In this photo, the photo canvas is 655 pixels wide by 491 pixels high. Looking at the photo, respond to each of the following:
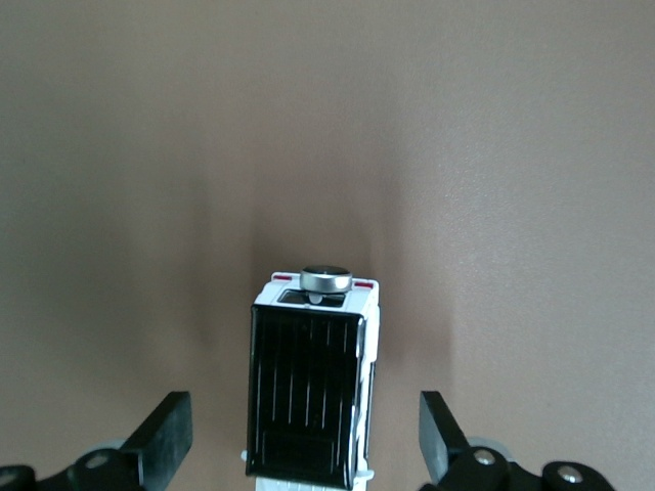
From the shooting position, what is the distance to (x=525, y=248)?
158mm

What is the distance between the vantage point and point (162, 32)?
0.17m

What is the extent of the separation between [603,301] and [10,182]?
0.882ft

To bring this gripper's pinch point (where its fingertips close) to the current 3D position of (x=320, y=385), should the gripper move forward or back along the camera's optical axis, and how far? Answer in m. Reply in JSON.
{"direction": "back", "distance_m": 0.025}

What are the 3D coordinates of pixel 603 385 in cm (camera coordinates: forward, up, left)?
(16.1, -5.5, -11.2)

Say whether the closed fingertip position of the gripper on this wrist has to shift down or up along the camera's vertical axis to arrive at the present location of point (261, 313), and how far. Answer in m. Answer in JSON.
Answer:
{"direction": "up", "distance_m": 0.040}

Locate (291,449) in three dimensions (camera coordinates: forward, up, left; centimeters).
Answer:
(14.3, -7.3, 1.4)

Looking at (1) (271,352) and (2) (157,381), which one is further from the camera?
(2) (157,381)

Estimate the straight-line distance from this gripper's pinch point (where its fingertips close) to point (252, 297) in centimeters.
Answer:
5.0

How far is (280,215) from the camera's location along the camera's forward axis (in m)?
0.17

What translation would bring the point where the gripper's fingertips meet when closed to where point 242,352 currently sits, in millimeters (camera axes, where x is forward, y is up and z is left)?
(19, 15, 31)

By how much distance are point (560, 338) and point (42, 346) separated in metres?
0.24

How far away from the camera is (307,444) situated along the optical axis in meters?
0.14

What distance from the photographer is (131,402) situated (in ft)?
0.64

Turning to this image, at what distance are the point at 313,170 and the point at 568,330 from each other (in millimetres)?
123

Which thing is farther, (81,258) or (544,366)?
(81,258)

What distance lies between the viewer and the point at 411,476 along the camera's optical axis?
179mm

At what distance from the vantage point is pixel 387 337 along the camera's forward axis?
172 mm

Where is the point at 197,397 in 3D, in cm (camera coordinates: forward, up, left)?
(18.8, -7.0, 6.4)

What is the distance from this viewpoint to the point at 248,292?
0.18m

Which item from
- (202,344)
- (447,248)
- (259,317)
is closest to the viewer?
(259,317)

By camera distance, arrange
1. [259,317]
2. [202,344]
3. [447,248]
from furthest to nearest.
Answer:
[202,344]
[447,248]
[259,317]

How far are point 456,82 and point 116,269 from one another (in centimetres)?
17.1

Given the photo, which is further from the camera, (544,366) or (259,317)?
(544,366)

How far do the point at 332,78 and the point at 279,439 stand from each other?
0.462 ft

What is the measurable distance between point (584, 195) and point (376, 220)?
3.20 inches

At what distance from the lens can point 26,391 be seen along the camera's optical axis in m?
0.20
